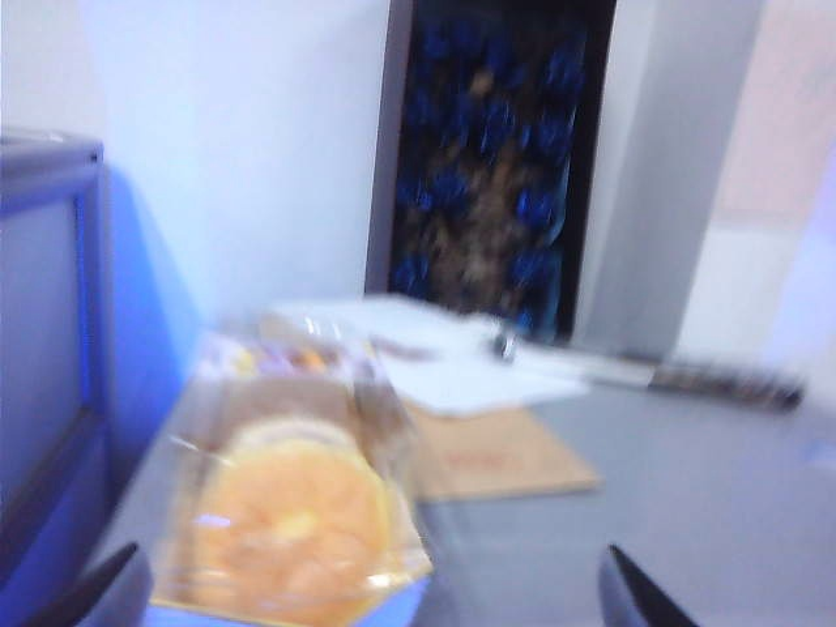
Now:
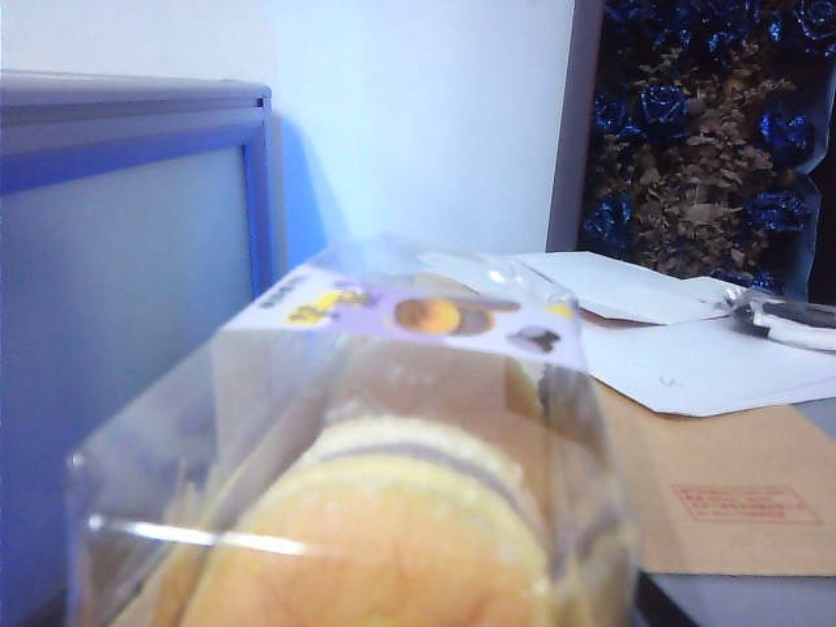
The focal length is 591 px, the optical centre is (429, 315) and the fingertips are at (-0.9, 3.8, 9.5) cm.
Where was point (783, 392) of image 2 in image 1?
[517, 399]
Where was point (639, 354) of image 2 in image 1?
[428, 376]
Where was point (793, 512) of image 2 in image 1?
[508, 463]
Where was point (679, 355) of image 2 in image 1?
[455, 376]
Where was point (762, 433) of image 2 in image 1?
[500, 422]
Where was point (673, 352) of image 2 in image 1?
[450, 374]
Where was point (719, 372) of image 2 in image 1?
[478, 387]
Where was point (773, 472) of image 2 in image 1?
[502, 443]
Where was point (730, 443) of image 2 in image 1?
[480, 430]
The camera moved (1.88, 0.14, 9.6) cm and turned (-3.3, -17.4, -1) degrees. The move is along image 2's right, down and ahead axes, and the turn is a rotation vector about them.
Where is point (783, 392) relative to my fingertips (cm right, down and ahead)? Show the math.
Match in image 1: (517, 399)
Lens distortion: small
Corrected for the turn = (517, 399) rotated by (3.3, 17.4, 1) degrees = (713, 374)
Shift in x = 713 - 783 = -70 px
Pixels from centre = 713 - 429 = 284 px
Depth = (focal length * move right - pixels from centre * move ahead) / shift = (591 * 1.88 - 284 * 9.6) / (-70) = (1111.08 - 2726.4) / (-70) = -1615.32 / (-70) = 23.1 cm
Right of the camera = (x - centre x) * depth / focal length = (783 - 429) * 23.1 / 591 = 13.8 cm
Down from the camera = (y - centre y) * depth / focal length = (392 - 315) * 23.1 / 591 = 3.0 cm
From the fingertips = (right, down, depth) - fingertips = (13.8, 3.0, 23.1) - (-0.9, 3.8, 9.5) = (14.7, -0.8, 13.6) cm
Between the fingers? no
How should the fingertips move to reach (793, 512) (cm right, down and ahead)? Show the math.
Match in image 1: (508, 463)
Lens distortion: small
Corrected for the turn = (508, 463) rotated by (3.3, 17.4, 1) degrees = (700, 442)
Shift in x = 700 - 793 = -93 px
Pixels from centre = 700 - 429 = 271 px
Depth = (focal length * move right - pixels from centre * move ahead) / shift = (591 * 1.88 - 271 * 9.6) / (-93) = (1111.08 - 2601.6) / (-93) = -1490.52 / (-93) = 16.0 cm
Right of the camera = (x - centre x) * depth / focal length = (793 - 429) * 16.0 / 591 = 9.9 cm
Down from the camera = (y - centre y) * depth / focal length = (512 - 315) * 16.0 / 591 = 5.3 cm
From the fingertips = (right, down, depth) - fingertips = (9.9, 5.3, 16.0) - (-0.9, 3.8, 9.5) = (10.8, 1.5, 6.5) cm
Between the fingers? no
